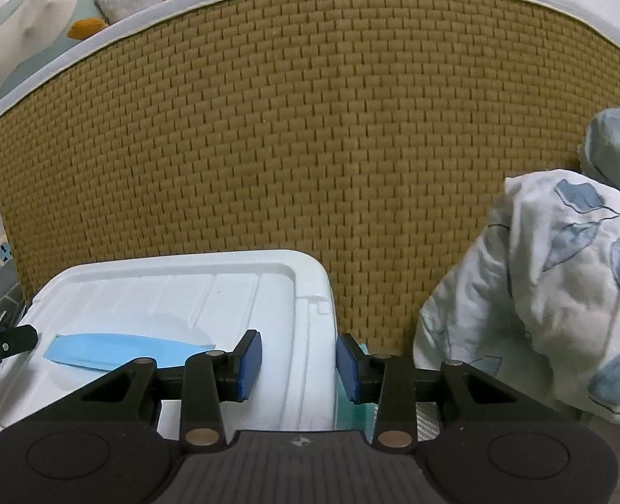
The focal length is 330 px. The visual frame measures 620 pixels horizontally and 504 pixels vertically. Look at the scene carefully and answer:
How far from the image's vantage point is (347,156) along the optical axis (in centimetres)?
30.2

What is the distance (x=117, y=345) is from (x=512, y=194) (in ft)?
0.862

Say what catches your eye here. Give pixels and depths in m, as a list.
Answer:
- crumpled floral quilt (551, 288): 0.139 m

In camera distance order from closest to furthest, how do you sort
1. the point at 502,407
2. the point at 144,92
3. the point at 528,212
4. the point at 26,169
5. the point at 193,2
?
the point at 502,407
the point at 528,212
the point at 193,2
the point at 144,92
the point at 26,169

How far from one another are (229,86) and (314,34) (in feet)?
0.320

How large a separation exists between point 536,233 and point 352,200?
7.35 inches

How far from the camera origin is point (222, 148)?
1.011ft

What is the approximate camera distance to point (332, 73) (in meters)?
0.275

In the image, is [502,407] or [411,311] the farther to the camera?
[411,311]

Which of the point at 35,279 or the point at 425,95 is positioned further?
the point at 35,279

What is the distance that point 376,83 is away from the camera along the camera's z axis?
0.905ft

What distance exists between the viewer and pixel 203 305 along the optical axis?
0.185 meters

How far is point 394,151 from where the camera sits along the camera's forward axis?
29.8 cm

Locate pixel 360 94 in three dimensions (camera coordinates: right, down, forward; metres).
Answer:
(0.049, -0.149, 0.282)

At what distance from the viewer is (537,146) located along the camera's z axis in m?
0.283

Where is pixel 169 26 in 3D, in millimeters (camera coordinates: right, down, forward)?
(-142, -237, 256)

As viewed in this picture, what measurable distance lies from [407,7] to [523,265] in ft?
0.851

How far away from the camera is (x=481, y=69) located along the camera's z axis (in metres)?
0.260
